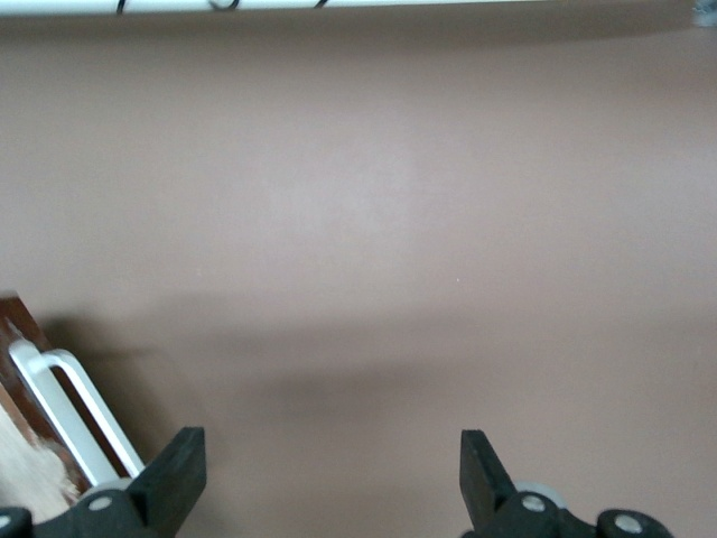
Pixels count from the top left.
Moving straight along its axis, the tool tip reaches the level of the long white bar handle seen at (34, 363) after twenty-three centimetres.
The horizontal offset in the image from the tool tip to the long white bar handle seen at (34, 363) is twenty-nine centimetres left.
